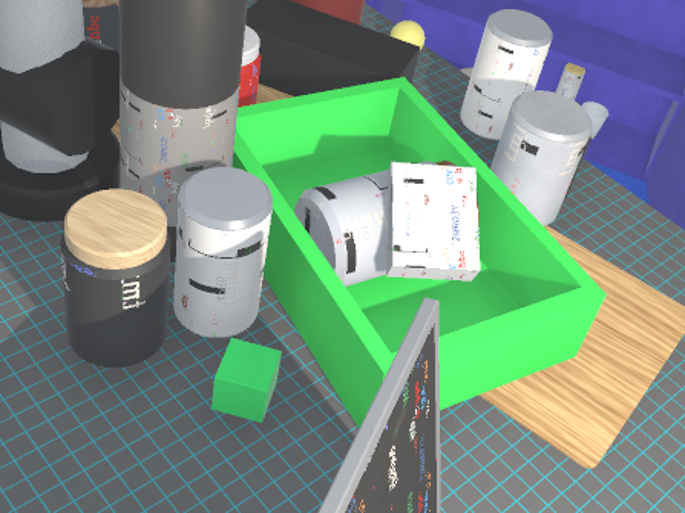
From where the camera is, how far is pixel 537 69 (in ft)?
2.956

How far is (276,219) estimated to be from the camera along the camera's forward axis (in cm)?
71.5

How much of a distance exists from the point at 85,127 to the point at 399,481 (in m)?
0.413

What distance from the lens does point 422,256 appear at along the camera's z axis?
701 mm

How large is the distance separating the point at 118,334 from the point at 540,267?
0.332 m

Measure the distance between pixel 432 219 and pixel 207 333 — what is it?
0.630 feet

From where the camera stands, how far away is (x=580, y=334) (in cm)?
73.1

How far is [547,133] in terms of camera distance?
0.785m

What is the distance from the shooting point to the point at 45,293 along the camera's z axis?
2.375 feet

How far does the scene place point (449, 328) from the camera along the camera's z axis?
2.472ft

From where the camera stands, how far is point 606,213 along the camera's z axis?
89.9 cm

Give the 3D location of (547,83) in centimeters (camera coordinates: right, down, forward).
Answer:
(54.7, -46.0, 242.8)

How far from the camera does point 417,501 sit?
0.525m

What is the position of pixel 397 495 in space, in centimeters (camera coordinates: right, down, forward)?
(2.8, 12.1, 47.8)

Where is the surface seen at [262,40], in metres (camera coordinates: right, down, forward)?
(-0.080, -0.217, 0.924)
